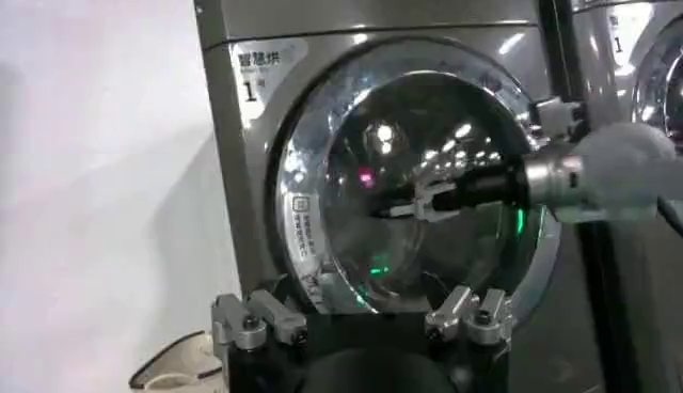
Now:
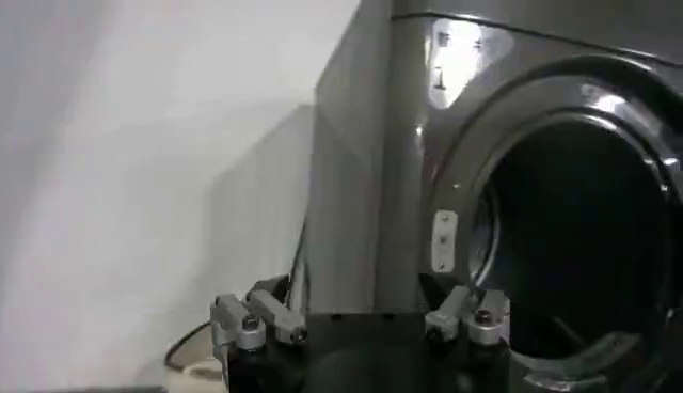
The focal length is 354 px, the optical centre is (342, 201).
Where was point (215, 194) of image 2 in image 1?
[157, 226]
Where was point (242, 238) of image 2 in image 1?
[194, 259]
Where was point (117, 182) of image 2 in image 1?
[63, 239]
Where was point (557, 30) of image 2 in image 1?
[345, 24]
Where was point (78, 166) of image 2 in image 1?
[21, 234]
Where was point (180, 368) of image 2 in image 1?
[142, 387]
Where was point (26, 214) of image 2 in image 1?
out of view
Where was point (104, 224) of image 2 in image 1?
[60, 280]
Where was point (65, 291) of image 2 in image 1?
[40, 349]
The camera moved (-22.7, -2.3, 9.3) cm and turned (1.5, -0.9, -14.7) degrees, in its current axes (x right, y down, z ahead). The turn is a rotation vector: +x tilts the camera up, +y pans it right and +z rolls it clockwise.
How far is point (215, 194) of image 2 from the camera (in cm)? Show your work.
In image 1: (157, 226)
Lens distortion: small
Without the rotation = (157, 226) rotated by (-1.5, 0.9, 14.7) degrees = (162, 188)
Parallax in x = 162 − 215 = -53 px
Pixels from centre = 162 − 342 = -180 px
Depth = (focal length × move right − pixels from centre × move ahead) / parallax = (354 × (-22.7) − (-180) × 9.3) / (-53) = (-8035.8 − (-1674)) / (-53) = -6361.8 / (-53) = 120.0 cm
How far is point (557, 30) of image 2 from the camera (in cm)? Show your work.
In image 1: (345, 24)
Lens distortion: small
Without the rotation = (345, 24) rotated by (-1.5, 0.9, 14.7) degrees = (394, 42)
Parallax in x = 394 − 557 = -163 px
Pixels from centre = 394 − 342 = 52 px
Depth = (focal length × move right − pixels from centre × move ahead) / parallax = (354 × (-22.7) − 52 × 9.3) / (-163) = (-8035.8 − 483.6) / (-163) = -8519.4 / (-163) = 52.3 cm
